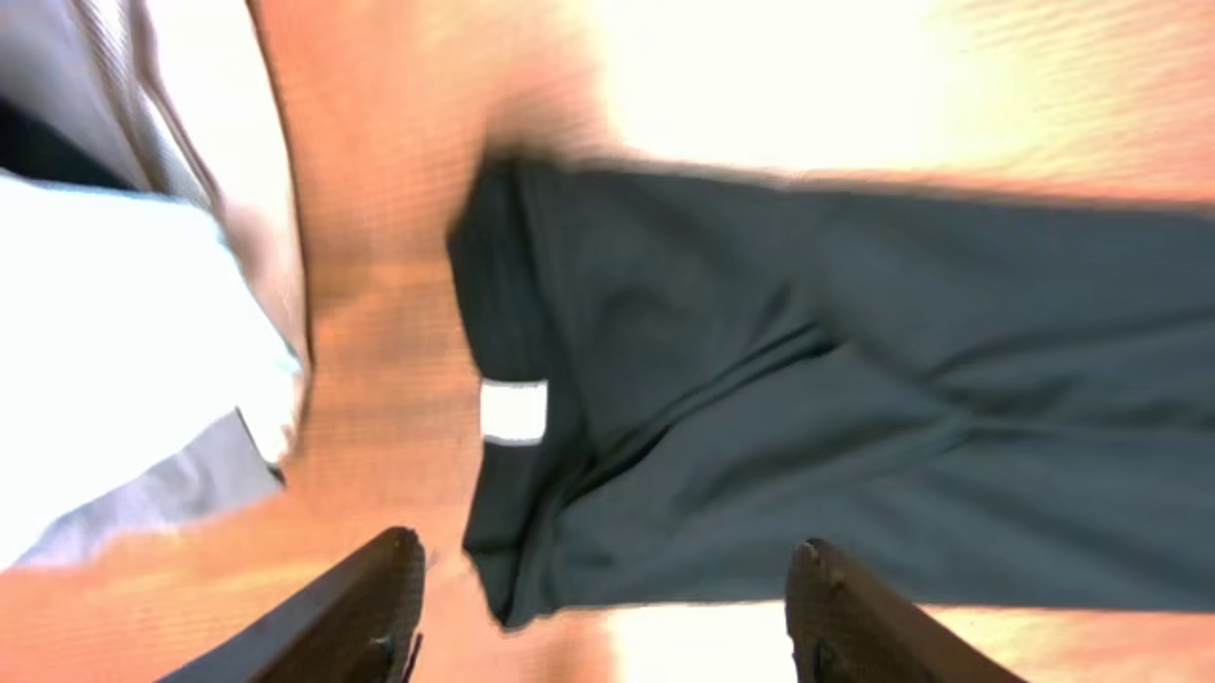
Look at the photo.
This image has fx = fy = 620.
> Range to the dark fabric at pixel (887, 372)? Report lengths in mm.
I'd estimate 310 mm.
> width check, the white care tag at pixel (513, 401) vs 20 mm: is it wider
Yes
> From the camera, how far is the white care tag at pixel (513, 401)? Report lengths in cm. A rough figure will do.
About 31 cm.
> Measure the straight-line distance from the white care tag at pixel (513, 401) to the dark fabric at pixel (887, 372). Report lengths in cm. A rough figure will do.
They're about 19 cm apart.
